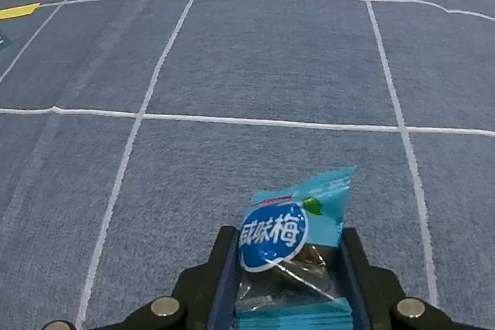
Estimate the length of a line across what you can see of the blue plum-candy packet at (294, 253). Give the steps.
Physical size ≈ 2.8 cm
Endpoints: (239, 252), (337, 254)
Size in pixels = √((337 - 239)² + (254 - 252)²) = 98 px
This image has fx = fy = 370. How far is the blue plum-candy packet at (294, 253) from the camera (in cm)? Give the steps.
Distance from the camera = focal length × physical size / size in pixels = 370 × 2.8 / 98 = 10.6 cm
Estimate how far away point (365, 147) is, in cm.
15.7
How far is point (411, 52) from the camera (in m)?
0.204
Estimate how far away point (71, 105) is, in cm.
17.3
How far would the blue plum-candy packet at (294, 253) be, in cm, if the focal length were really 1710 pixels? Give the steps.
Distance from the camera = focal length × physical size / size in pixels = 1710 × 2.8 / 98 = 48.9 cm
